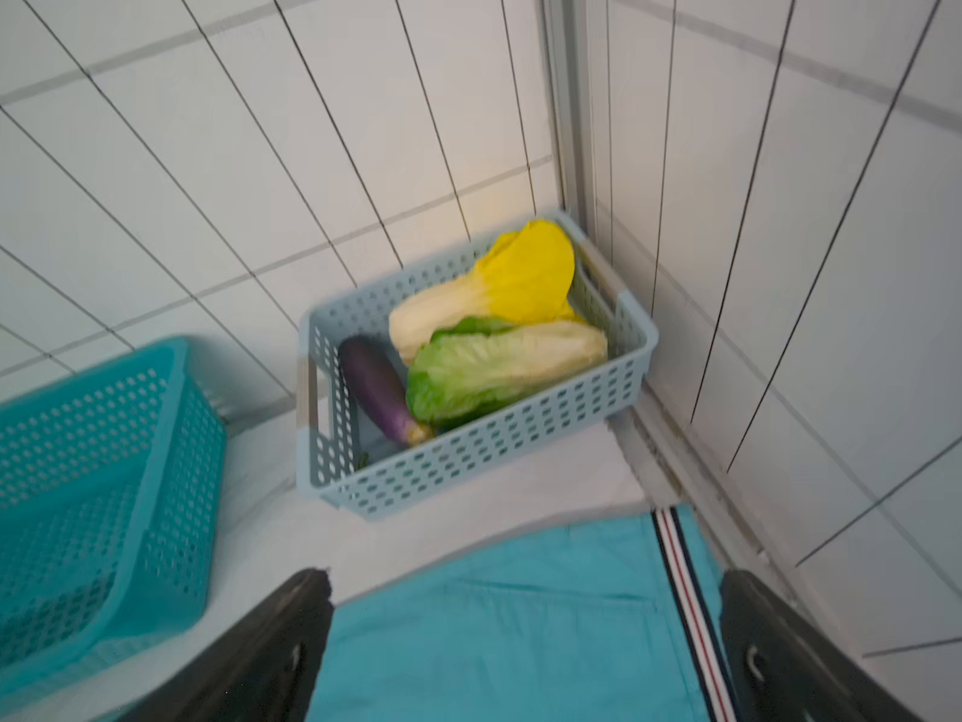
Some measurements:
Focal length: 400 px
Relative to the camera, the cloth located at (561,625) sits at a depth of 29.2 cm.
To center the cloth located at (561,625) on the tool axis, the gripper moves 2.3 cm right and 20.1 cm down.
